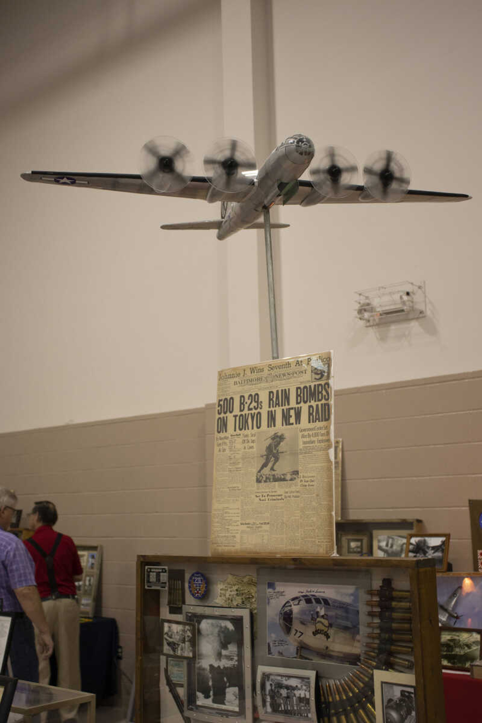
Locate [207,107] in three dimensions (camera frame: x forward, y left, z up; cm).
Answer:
(610, 29, 223)

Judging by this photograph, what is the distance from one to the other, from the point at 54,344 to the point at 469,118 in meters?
4.44

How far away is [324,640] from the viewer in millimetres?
1924

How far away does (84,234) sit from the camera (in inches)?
273

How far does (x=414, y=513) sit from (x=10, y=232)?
5.51 m

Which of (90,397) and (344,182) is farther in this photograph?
(90,397)

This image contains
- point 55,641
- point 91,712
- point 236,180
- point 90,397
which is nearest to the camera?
point 91,712

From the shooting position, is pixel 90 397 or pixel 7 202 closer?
pixel 90 397

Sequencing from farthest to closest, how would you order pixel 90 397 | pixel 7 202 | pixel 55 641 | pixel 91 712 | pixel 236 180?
pixel 7 202, pixel 90 397, pixel 55 641, pixel 236 180, pixel 91 712

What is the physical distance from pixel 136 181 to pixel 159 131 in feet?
13.1

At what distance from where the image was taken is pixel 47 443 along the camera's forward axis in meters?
6.78

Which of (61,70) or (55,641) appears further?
(61,70)

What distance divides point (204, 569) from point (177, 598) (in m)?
0.15

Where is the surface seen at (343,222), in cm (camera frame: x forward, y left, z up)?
(511, -76, 103)

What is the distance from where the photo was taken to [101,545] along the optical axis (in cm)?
610

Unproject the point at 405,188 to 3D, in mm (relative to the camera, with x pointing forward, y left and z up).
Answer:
(2828, -670, 706)

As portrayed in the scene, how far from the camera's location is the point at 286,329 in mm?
5344

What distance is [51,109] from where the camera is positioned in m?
7.59

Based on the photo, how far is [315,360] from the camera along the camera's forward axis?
2156 millimetres

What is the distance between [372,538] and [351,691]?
2.60 meters

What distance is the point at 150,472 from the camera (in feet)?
19.4

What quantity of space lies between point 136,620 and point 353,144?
3945 millimetres

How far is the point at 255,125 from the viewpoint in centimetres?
556
